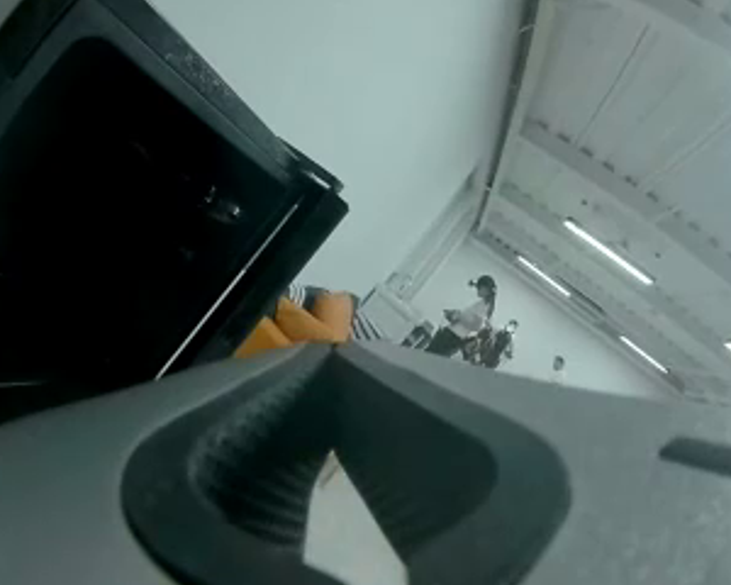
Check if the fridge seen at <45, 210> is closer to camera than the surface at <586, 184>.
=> Yes.
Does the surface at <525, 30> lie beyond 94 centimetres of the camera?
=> Yes.
